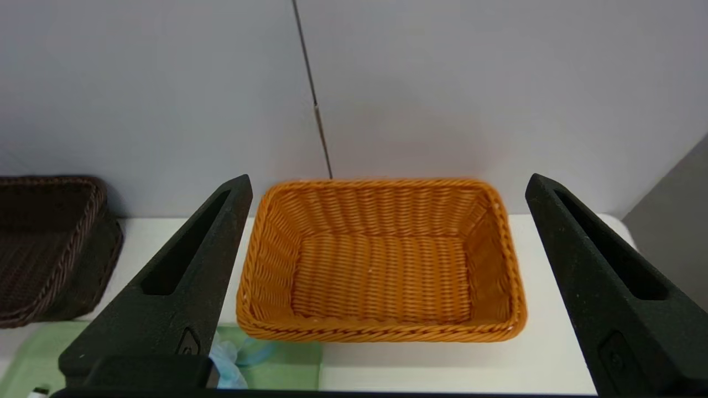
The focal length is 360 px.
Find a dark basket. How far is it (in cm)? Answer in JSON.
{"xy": [60, 228], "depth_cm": 54.3}
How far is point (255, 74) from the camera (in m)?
0.343
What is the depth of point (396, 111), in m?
0.374
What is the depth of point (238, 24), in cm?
30.2
